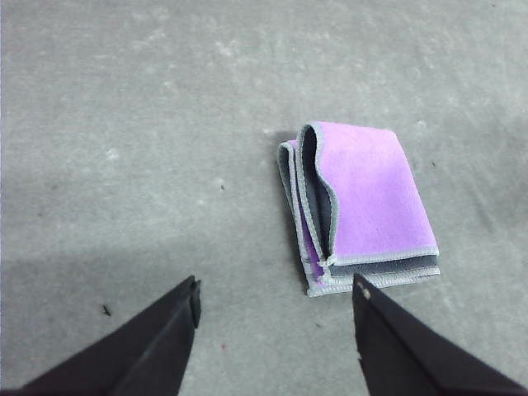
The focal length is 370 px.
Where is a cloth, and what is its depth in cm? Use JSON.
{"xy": [359, 207], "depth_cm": 28.2}
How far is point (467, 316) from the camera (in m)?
0.314
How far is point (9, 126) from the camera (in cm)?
25.6
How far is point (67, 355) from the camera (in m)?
0.213
